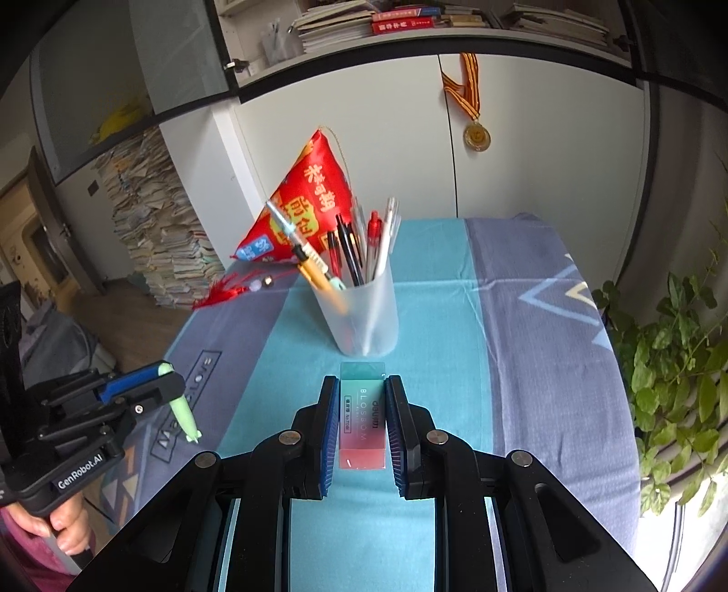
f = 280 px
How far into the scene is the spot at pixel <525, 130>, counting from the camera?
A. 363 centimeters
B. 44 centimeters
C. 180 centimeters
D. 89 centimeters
B
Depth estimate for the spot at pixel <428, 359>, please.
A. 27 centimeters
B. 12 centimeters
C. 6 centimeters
A
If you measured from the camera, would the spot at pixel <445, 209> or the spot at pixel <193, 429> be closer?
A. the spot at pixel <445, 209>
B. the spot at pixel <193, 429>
B
